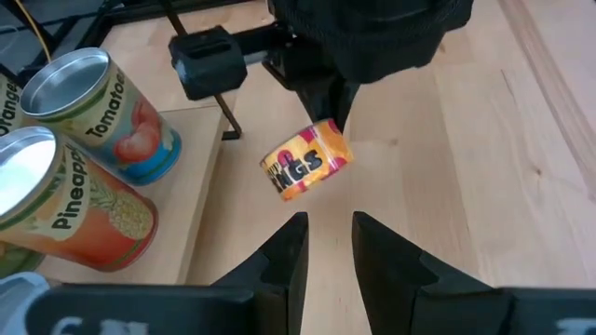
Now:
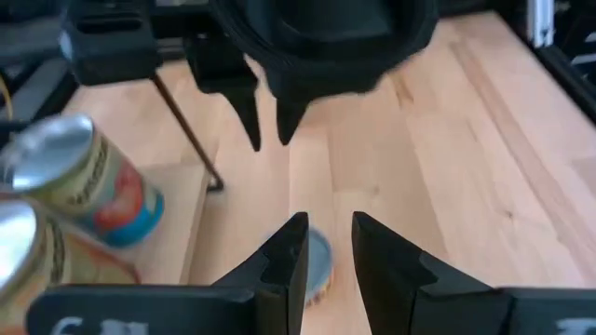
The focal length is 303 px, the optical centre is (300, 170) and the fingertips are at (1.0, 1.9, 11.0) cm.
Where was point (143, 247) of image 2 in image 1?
[161, 183]
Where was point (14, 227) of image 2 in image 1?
[37, 150]
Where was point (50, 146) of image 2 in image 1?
[70, 77]
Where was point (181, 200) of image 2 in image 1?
[197, 141]
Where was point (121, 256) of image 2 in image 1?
[139, 190]
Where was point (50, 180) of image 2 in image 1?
[70, 109]
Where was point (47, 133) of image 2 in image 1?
[68, 64]
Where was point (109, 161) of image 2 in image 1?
[125, 95]
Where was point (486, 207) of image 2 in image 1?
[512, 162]
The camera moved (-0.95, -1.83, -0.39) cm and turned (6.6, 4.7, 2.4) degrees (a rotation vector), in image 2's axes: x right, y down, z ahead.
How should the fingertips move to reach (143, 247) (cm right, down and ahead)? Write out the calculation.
Match in image 1: (161, 183)
Lens distortion: small
Without the rotation = (161, 183) rotated by (-6.6, -4.7, -2.4) degrees = (129, 226)
Disparity in y = 226 - 247 = -21 px
Pixels from centre = 226 - 170 = 56 px
Depth = (focal length * move down - pixels from centre * move ahead) / disparity = (303 * (-1.83) - 56 * (-0.39)) / (-21) = (-554.49 - (-21.84)) / (-21) = -532.65 / (-21) = 25.4 cm
Right of the camera = (x - centre x) * depth / focal length = (143 - 300) * 25.4 / 303 = -13.2 cm
Down from the camera = (y - centre y) * depth / focal length = (247 - 170) * 25.4 / 303 = 6.5 cm
Offset = (right, down, depth) - fingertips = (-13.2, 6.5, 25.4) - (1.0, 1.9, 11.0) = (-14.2, 4.6, 14.4) cm
Would closing now pinch that exact spot? no
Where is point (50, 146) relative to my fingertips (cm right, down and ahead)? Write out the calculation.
Match in image 1: (70, 77)
Lens distortion: small
Without the rotation = (70, 77) rotated by (-6.6, -4.7, -2.4) degrees = (32, 120)
Disparity in y = 120 - 146 = -26 px
Pixels from centre = 120 - 170 = -50 px
Depth = (focal length * move down - pixels from centre * move ahead) / disparity = (303 * (-1.83) - (-50) * (-0.39)) / (-26) = (-554.49 - 19.5) / (-26) = -573.99 / (-26) = 22.1 cm
Right of the camera: about -18.5 cm
Down from the camera: about -1.8 cm
Offset = (right, down, depth) - fingertips = (-18.5, -1.8, 22.1) - (1.0, 1.9, 11.0) = (-19.5, -3.7, 11.1) cm
Would closing now pinch that exact spot? no
